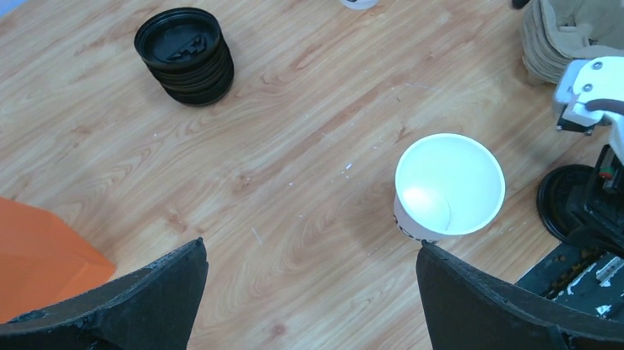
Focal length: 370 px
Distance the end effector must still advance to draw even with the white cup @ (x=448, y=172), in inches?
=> 6.7 in
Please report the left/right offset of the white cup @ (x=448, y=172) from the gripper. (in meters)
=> 0.132 m to the right
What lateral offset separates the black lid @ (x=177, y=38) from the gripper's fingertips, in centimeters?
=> 15.5 cm to the left
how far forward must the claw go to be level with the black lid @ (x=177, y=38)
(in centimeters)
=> 32.4 cm
